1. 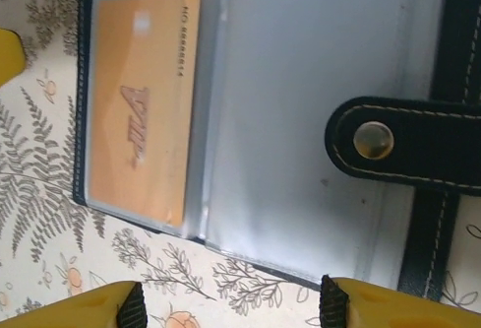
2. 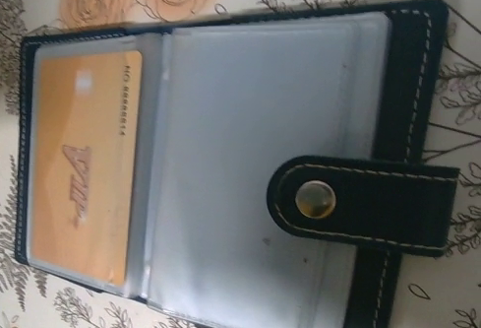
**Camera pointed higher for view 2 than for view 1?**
yes

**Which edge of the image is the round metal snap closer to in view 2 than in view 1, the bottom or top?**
bottom

